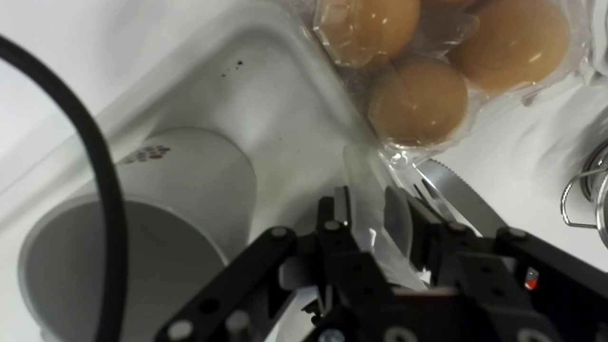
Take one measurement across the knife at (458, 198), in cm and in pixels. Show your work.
Real span ≈ 1.6 cm
Endpoints: (452, 205), (471, 188)
Apparent span = √((471 − 452)² + (205 − 188)²) = 25 px
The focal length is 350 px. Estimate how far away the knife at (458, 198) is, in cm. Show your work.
Depth = focal length × real span ÷ apparent span = 350 × 1.6 ÷ 25 = 22.4 cm
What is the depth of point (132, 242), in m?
0.202
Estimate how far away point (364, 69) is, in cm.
15.9
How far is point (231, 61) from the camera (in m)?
0.193
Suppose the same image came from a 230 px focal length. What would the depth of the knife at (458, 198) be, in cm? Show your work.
Depth = focal length × real span ÷ apparent span = 230 × 1.6 ÷ 25 = 14.7 cm
